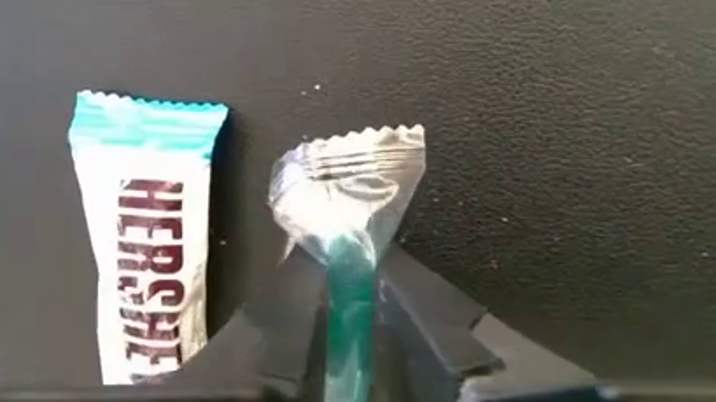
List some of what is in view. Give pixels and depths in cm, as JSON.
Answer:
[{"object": "blue-and-white candy", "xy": [343, 231], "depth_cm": 8.9}]

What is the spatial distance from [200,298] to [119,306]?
1.5 cm

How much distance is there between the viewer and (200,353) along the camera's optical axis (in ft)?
0.206

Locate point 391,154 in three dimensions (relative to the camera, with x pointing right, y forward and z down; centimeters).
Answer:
(0.5, 9.2, -0.8)

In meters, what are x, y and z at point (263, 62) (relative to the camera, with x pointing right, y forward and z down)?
(-0.016, 0.095, -0.024)

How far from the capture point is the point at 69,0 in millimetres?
100

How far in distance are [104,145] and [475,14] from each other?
0.065 meters

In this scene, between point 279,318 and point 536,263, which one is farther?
point 536,263

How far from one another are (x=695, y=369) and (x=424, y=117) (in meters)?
0.056

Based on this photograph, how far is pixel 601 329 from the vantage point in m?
0.095

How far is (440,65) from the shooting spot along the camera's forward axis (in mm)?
89

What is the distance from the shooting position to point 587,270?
0.093m

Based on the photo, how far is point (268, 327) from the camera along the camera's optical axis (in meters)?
0.069

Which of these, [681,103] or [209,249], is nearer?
[681,103]

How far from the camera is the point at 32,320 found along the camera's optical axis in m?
0.122

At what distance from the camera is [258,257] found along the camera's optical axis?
0.344 feet

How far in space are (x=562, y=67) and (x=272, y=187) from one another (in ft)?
0.163
